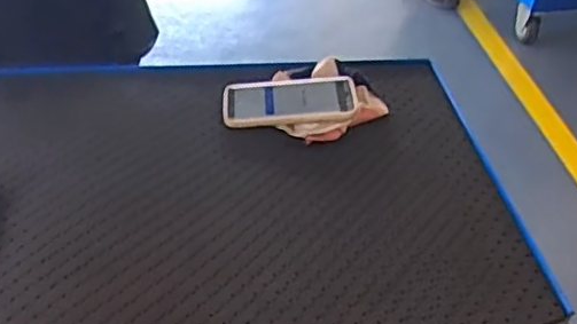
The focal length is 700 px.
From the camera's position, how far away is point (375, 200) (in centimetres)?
79.9

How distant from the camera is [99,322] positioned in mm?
630

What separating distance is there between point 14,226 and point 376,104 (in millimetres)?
477

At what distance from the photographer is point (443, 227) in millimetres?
772

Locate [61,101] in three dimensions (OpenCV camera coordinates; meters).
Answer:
(-0.284, -0.076, 0.872)

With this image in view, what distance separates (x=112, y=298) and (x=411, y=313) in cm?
28.5

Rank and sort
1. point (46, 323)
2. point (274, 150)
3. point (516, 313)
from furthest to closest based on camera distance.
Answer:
point (274, 150) > point (516, 313) > point (46, 323)

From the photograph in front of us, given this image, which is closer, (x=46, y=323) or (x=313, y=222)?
(x=46, y=323)

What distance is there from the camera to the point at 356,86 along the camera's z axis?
94.2 cm

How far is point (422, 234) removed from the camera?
761 mm

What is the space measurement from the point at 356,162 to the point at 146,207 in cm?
25.9

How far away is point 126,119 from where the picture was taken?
2.820 ft

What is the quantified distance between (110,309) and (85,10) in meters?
0.49

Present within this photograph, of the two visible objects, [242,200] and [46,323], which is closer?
[46,323]

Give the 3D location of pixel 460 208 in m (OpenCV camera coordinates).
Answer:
(0.194, 0.053, 0.800)

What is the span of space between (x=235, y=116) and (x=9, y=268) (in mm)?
338

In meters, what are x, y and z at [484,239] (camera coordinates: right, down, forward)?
(0.211, 0.084, 0.765)

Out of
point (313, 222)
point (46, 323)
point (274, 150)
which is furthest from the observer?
point (274, 150)

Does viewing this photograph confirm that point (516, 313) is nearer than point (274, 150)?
Yes

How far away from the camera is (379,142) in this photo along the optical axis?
88.1 cm

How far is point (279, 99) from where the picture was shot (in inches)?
35.50

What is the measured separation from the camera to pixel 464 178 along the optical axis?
0.84 metres

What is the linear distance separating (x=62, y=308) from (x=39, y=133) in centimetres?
27.3
